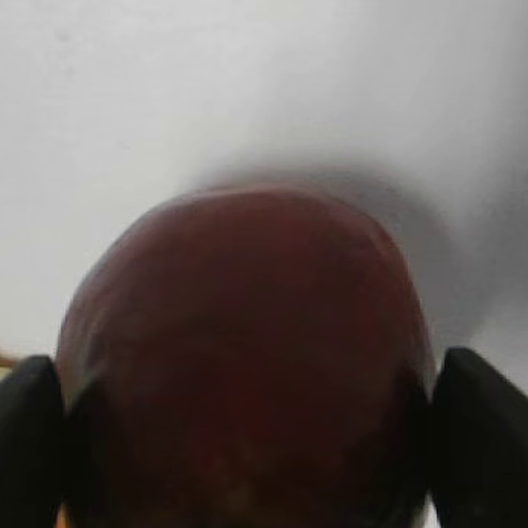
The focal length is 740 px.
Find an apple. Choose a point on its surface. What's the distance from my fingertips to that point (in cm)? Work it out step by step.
Where the fingertips would meet: at (251, 415), depth: about 12.1 cm
Apple: at (244, 355), depth: about 10.5 cm
Forward = object depth - fingertip depth = 10.5 - 12.1 = -1.6 cm
Right of the fingertips: about -0.1 cm
Down from the fingertips: about -1.2 cm
Straight-line distance = sqrt(forward^2 + right^2 + down^2) = sqrt((-1.6)^2 + (-0.1)^2 + (-1.2)^2) = 2.0 cm
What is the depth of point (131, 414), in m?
0.10
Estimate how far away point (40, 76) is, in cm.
15.8
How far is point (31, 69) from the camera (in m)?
0.16
